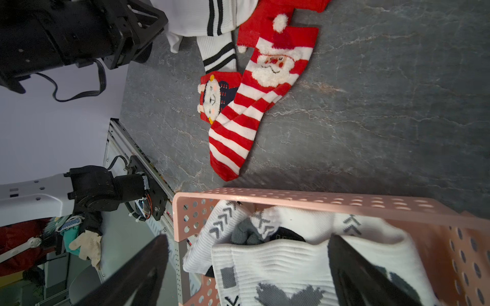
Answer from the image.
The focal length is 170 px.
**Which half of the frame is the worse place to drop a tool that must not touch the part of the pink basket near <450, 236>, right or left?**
right

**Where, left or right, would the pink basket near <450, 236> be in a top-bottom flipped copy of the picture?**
right

